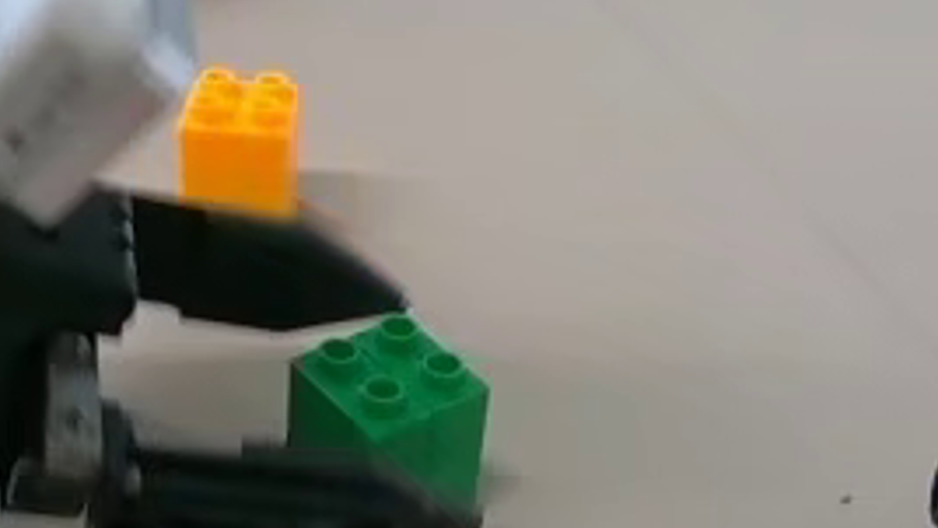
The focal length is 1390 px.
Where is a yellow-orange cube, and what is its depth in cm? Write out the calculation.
Location: (239, 134)
Opposite edges: (176, 143), (299, 143)
Size in the image = 299 - 176 = 123 px
Real size ≈ 3.2 cm
Distance from the camera = focal length · real size / size in the image = 1390 · 3.2 / 123 = 36.2 cm
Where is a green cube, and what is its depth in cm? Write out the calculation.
Location: (397, 400)
Opposite edges: (297, 360), (486, 436)
Size in the image = √((486 - 297)² + (436 - 360)²) = 204 px
Real size ≈ 4.2 cm
Distance from the camera = focal length · real size / size in the image = 1390 · 4.2 / 204 = 28.6 cm
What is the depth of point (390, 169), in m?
0.423
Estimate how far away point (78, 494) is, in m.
0.243
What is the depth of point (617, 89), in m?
0.479
